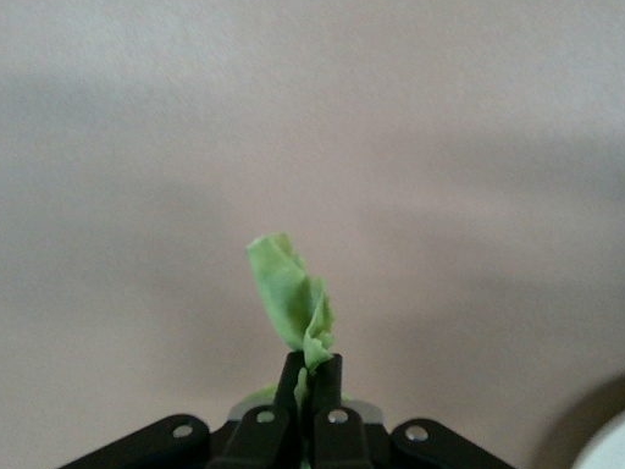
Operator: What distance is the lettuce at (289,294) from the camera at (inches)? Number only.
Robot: 6.1
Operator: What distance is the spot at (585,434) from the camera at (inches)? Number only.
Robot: 11.6
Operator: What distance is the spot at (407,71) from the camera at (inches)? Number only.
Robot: 9.8
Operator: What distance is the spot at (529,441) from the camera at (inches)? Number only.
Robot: 11.9
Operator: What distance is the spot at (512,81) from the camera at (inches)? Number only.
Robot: 9.5
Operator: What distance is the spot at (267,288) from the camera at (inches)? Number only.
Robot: 6.1
